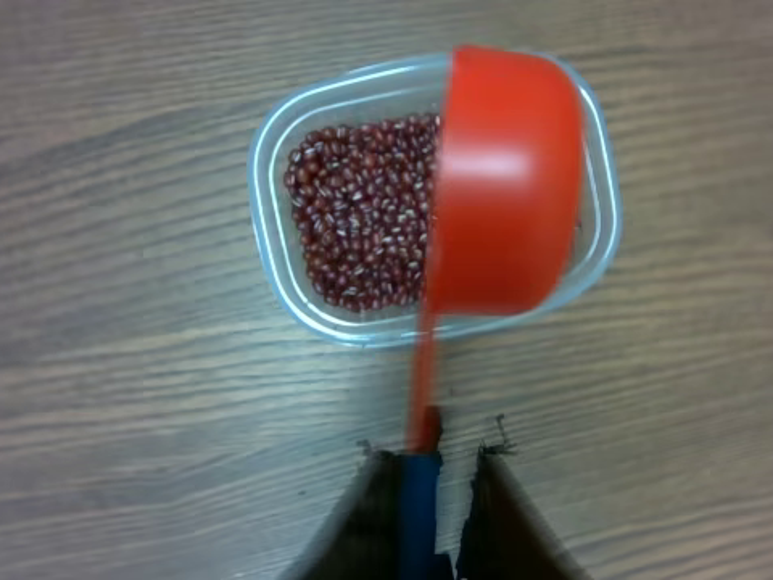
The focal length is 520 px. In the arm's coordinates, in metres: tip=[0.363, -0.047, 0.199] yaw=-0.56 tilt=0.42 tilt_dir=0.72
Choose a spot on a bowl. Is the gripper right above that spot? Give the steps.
Bowl: at (390, 89)
Going straight down, the gripper lands at: (404, 339)
Offset right in the image: about -0.009 m
Offset up in the image: about 0.118 m
Image right, in the arm's axes = (cos(yaw), sin(yaw)) = (cos(-0.56), sin(-0.56)) = (0.847, -0.531)
Image up, in the arm's axes = (-sin(yaw), cos(yaw)) = (0.531, 0.847)
Move = offset right * image right + offset up * image up = -0.009 * (0.847, -0.531) + 0.118 * (0.531, 0.847) = (0.055, 0.105) m
Target = tip + move = (0.363, -0.047) + (0.055, 0.105) = (0.418, 0.058) m
Length of the move = sqrt(0.055^2 + 0.105^2) = 0.119 m
Lined up (within 0.02 m)? 0.119 >= 0.02, so no
